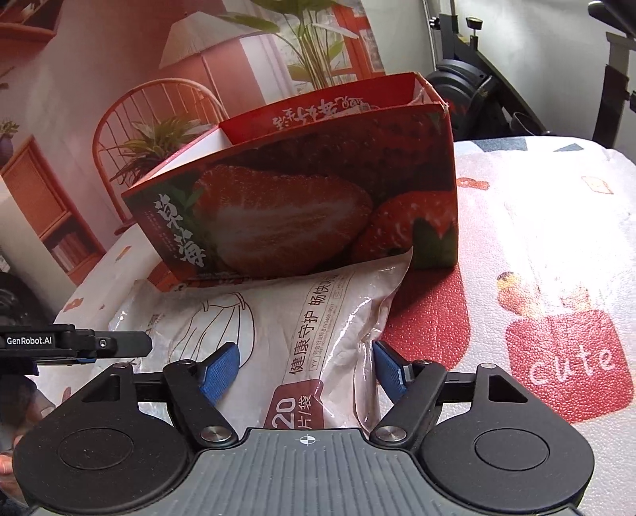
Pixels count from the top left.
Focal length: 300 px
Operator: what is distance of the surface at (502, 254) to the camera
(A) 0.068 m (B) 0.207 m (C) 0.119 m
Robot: B
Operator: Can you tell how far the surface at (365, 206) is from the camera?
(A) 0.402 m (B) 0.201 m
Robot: B
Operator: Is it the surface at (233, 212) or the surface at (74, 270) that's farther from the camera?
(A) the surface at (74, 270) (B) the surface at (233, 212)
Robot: A
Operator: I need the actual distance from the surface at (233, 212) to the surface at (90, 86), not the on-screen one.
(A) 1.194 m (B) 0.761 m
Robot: B
